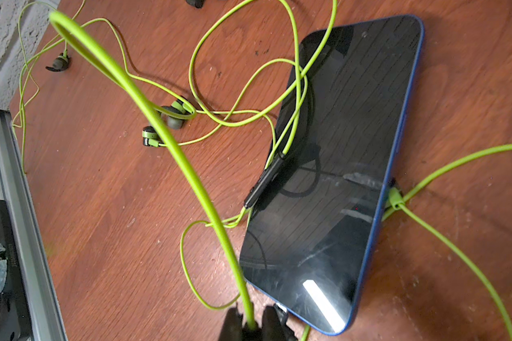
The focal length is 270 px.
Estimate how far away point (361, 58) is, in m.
0.139
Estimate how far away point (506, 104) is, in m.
0.115
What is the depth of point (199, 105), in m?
0.213
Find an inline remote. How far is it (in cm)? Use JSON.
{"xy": [262, 188], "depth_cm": 15.2}
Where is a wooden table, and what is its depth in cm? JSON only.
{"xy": [509, 56], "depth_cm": 11.8}
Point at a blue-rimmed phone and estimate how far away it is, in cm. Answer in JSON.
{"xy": [332, 165], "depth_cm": 13.7}
